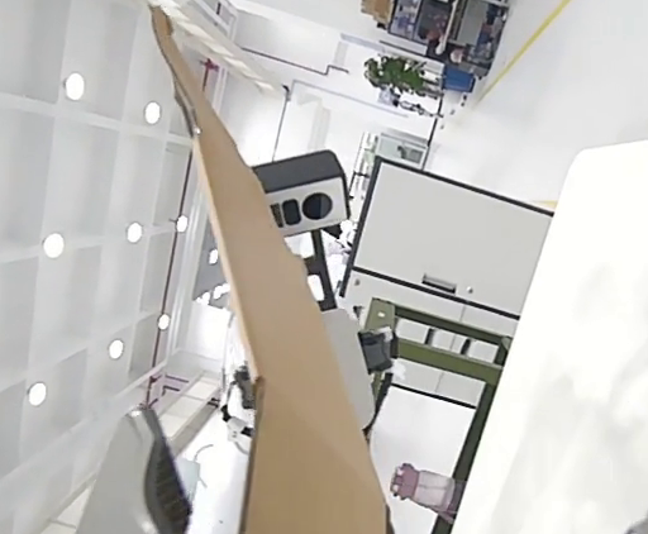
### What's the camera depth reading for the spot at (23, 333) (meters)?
5.70 m

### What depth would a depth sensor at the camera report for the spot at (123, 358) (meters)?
7.03 m

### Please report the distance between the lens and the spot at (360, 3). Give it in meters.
5.60 m

